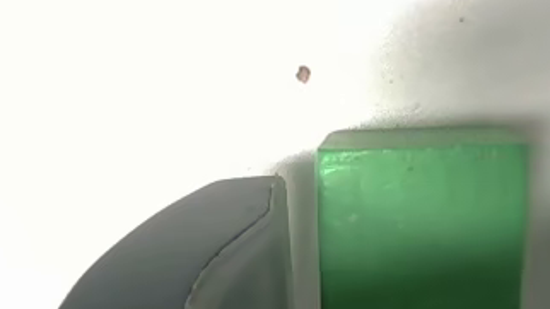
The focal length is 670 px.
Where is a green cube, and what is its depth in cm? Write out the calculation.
Position in the image: (424, 236)
Edge pixels: (318, 236), (526, 236)
Size in the image = 526 - 318 = 208 px
Physical size ≈ 4.0 cm
Depth = focal length * physical size / size in the image = 670 * 4.0 / 208 = 12.9 cm
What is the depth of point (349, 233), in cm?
13.3
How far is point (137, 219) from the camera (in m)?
0.176
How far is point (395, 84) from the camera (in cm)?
15.9
